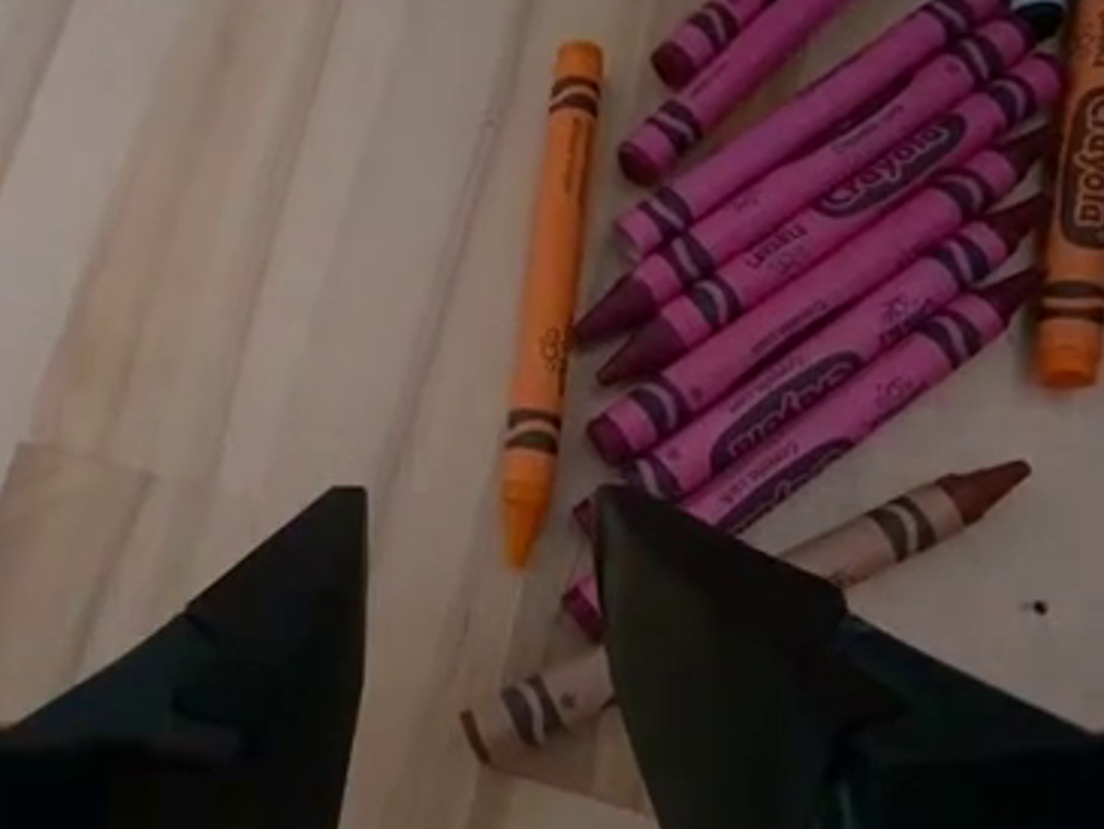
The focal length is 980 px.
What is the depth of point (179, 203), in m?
0.181
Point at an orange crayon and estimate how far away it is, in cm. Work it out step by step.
Location: (547, 296)
Edges: (514, 568), (582, 39)
Size in the image = sqrt((582 - 514)**2 + (568 - 39)**2) = 533 px
Actual size ~ 9.3 cm
Depth = focal length * actual size / size in the image = 980 * 9.3 / 533 = 17.1 cm
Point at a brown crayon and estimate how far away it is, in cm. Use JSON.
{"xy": [894, 532], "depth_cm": 14.2}
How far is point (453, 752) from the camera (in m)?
0.146
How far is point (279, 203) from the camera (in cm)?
17.8
